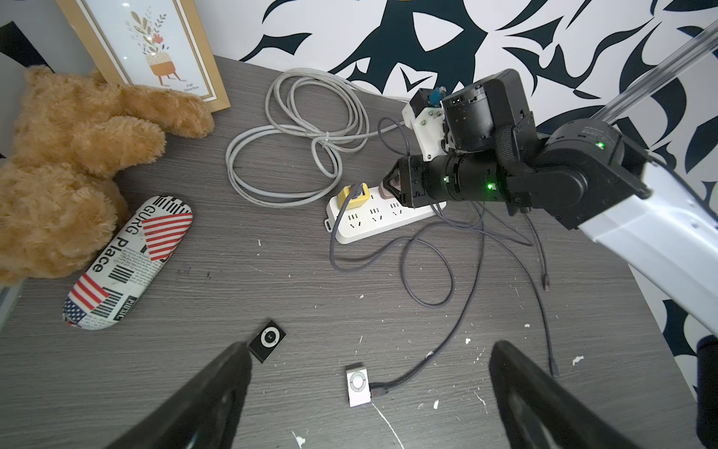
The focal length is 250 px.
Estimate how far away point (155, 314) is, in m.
0.309
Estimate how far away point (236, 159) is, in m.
0.425
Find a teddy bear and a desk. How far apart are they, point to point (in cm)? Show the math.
Teddy bear: at (77, 135), depth ~ 27.8 cm
Desk: at (272, 279), depth ~ 36.6 cm
Gap in the image plane ~ 25.1 cm
Depth gap = 36.6 - 27.8 = 8.8 cm
Distance = sqrt(gap in the image plane**2 + depth gap**2) = sqrt(25.1**2 + 8.8**2) = 26.6 cm
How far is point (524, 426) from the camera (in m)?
0.072
